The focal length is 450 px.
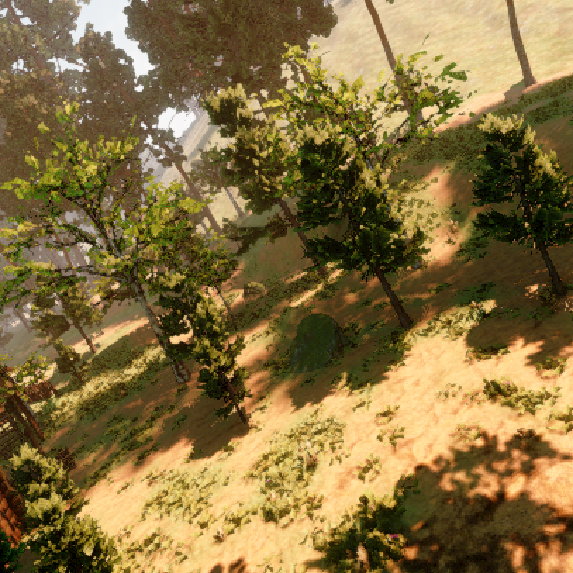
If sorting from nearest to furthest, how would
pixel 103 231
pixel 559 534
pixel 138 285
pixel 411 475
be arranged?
1. pixel 559 534
2. pixel 411 475
3. pixel 103 231
4. pixel 138 285

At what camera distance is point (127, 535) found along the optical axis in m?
14.7

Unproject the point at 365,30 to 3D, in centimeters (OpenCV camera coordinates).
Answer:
(1371, -4494, 7490)

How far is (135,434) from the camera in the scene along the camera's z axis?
21.8 metres

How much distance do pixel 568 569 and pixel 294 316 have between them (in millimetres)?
16790

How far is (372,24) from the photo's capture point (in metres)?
74.5

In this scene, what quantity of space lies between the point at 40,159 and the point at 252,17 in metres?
28.9

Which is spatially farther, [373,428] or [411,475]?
[373,428]

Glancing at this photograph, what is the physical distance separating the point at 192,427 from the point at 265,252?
21688 millimetres

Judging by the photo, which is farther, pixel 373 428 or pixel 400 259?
pixel 400 259

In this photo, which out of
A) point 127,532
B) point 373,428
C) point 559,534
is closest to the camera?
point 559,534

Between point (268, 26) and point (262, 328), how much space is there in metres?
32.2

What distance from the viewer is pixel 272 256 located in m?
38.9

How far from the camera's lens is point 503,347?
45.6ft

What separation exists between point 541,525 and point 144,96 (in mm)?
53353

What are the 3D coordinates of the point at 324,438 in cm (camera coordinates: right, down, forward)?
(113, 455, 1431)

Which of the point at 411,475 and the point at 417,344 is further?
the point at 417,344

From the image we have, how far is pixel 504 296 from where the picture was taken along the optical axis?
54.7 ft

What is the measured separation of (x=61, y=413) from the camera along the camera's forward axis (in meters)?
28.4

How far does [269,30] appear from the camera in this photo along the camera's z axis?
42.8 m

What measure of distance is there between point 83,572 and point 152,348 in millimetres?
22142

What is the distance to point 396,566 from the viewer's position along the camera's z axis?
31.0 ft

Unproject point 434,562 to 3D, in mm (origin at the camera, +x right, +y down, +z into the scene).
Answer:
(2756, 5112, 9105)
